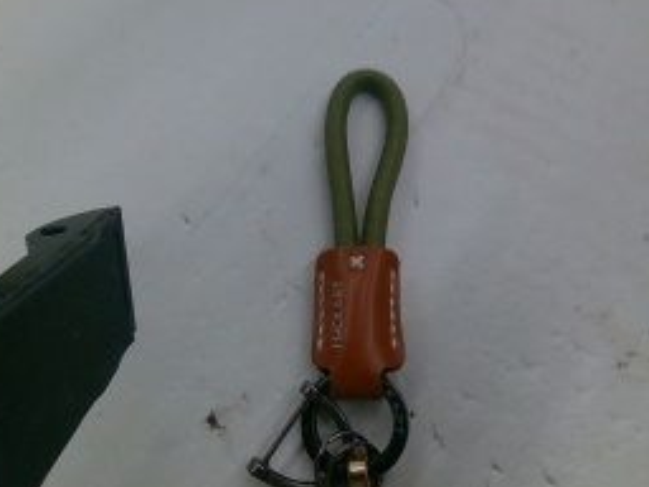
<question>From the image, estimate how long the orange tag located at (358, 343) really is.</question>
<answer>1.5 inches</answer>
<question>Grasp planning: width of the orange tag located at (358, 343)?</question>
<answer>0.9 inches</answer>
